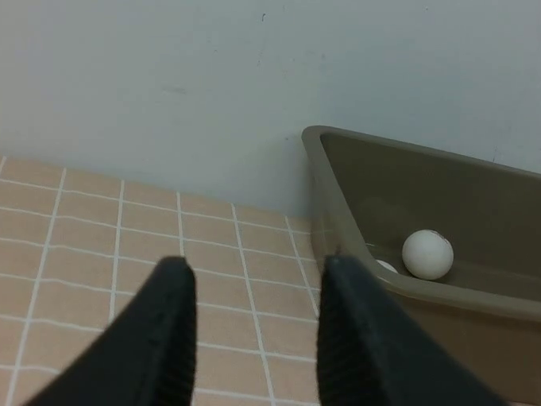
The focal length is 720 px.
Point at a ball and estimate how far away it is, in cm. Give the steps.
Pixel: (425, 245)
Endpoints: (409, 236), (445, 273)
Size in the image = sqrt((445 - 409)**2 + (273 - 236)**2) = 52 px
True size ~ 4.0 cm
Depth = focal length * true size / size in the image = 720 * 4.0 / 52 = 55.4 cm
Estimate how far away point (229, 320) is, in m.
0.473
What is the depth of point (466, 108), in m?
0.617
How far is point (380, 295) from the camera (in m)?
0.100
